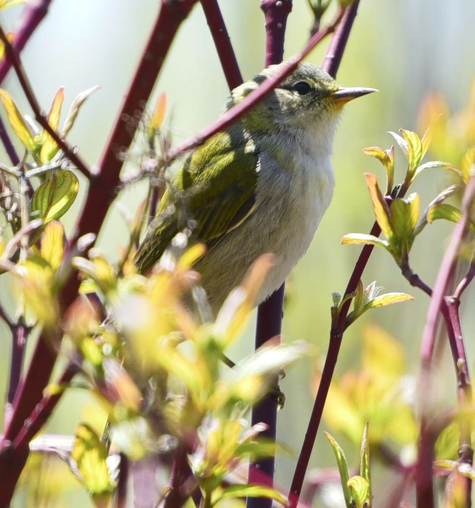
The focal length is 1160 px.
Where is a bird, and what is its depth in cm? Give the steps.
Pixel: (256, 184)
Opposite edges: (195, 269), (331, 78)
Size in the image = √((331 − 195)² + (269 − 78)²) = 234 px
Real size ≈ 5.3 cm
Distance = focal length × real size ÷ size in the image = 1160 × 5.3 ÷ 234 = 26.3 cm
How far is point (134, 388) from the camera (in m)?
0.14
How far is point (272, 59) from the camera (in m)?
0.24
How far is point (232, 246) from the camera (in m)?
0.26
